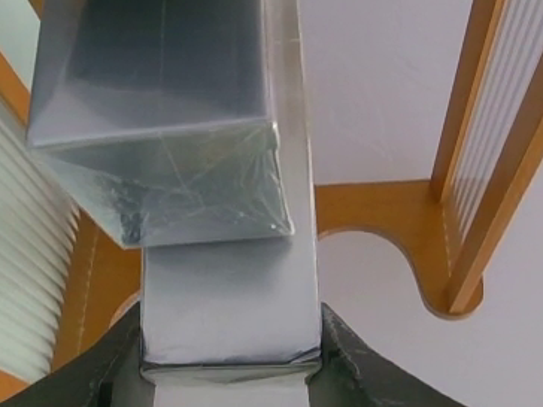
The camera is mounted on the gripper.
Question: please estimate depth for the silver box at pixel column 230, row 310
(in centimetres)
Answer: 12.0 centimetres.

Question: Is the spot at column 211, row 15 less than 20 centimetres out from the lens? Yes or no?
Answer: Yes.

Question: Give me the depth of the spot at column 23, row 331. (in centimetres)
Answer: 36.4 centimetres.

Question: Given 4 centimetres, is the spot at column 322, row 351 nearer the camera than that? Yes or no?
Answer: No.

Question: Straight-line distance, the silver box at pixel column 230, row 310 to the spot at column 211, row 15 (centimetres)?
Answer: 6.1 centimetres.

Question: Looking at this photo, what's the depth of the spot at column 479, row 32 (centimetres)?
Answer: 30.4 centimetres.

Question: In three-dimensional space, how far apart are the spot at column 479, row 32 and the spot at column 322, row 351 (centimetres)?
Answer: 24.4 centimetres.

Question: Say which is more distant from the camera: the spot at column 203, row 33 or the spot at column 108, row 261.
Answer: The spot at column 108, row 261.

